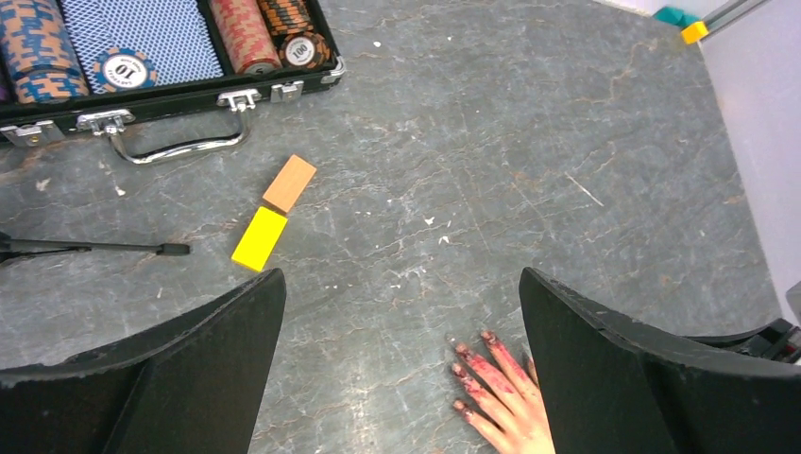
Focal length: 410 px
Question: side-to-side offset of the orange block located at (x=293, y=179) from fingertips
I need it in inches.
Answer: Left by 3.8 in

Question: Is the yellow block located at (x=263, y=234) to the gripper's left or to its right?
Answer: Left

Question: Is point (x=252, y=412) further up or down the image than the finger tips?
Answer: Down

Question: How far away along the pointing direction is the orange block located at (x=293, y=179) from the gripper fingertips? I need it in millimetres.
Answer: Approximately 181 mm

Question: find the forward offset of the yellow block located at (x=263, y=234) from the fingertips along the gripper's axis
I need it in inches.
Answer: Approximately 5.1 in

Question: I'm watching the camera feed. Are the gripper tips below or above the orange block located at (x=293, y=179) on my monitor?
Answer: Below

